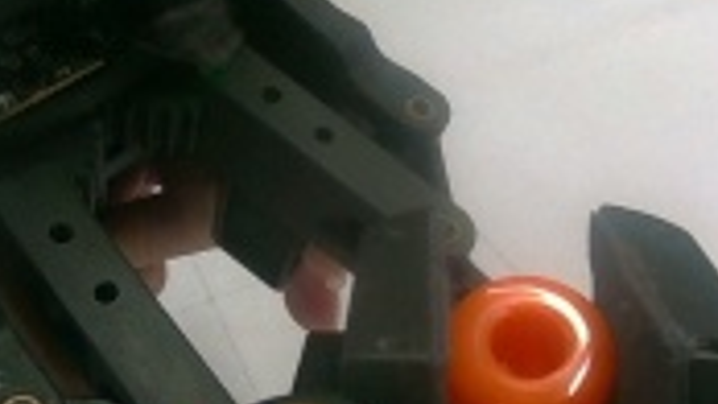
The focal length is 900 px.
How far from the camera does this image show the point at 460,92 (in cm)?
39.3

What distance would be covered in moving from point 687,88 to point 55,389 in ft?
1.04

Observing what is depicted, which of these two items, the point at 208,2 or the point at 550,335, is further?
the point at 208,2

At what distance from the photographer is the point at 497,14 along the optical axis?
451mm

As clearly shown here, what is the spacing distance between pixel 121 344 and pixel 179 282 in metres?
0.20

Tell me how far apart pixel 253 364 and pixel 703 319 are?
0.21 m

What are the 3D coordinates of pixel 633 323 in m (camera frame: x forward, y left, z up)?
(0.079, -0.025, -0.011)

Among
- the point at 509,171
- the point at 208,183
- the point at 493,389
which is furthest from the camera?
the point at 509,171

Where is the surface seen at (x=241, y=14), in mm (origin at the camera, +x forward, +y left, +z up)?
(147, 18, 30)

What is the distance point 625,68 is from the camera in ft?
1.28

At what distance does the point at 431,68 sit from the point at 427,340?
0.35m

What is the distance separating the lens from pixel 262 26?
0.15 meters

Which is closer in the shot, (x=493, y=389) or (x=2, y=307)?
(x=493, y=389)

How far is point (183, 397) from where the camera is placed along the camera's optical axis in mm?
112

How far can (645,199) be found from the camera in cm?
31.2

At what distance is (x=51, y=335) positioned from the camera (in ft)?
0.39

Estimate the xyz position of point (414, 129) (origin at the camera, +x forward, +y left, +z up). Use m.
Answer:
(0.143, -0.009, 0.011)

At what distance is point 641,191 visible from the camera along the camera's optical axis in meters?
0.32

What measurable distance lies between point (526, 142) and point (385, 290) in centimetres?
28.1

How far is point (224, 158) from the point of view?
14.5 centimetres

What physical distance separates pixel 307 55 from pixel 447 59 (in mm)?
282

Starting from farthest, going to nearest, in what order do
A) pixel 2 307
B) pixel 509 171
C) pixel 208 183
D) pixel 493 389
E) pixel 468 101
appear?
pixel 468 101
pixel 509 171
pixel 208 183
pixel 2 307
pixel 493 389

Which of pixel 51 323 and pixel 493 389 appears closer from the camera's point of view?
pixel 493 389
